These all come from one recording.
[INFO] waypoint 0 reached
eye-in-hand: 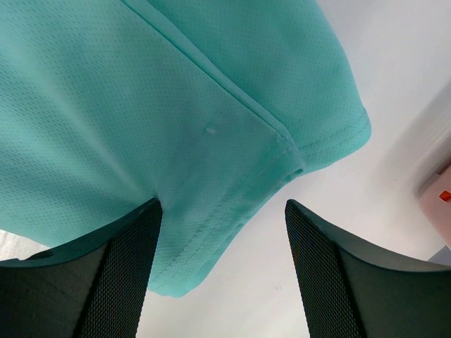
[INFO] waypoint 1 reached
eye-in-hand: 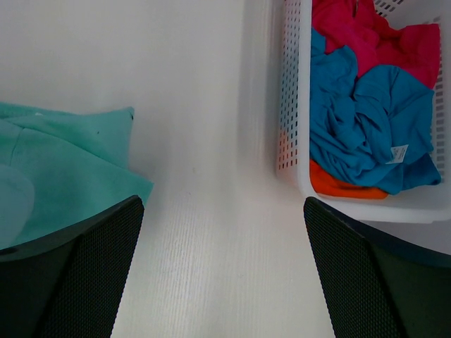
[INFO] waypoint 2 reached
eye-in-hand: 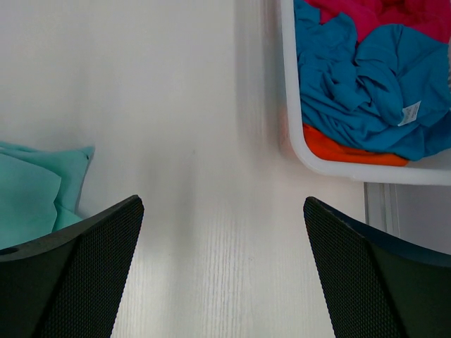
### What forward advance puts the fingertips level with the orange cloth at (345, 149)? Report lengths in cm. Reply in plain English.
Roughly 13.1 centimeters ahead of the tips.

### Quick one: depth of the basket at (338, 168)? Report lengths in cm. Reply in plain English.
Looks like 25.7 centimeters.

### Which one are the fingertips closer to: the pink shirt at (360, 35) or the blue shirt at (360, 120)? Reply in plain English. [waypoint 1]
Closer one's the blue shirt.

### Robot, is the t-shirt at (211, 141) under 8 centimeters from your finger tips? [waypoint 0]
Yes.

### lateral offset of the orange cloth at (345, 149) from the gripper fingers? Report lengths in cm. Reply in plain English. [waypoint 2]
It's 13.5 centimeters right.

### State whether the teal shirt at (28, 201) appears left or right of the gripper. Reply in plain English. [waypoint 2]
Left, that's it.

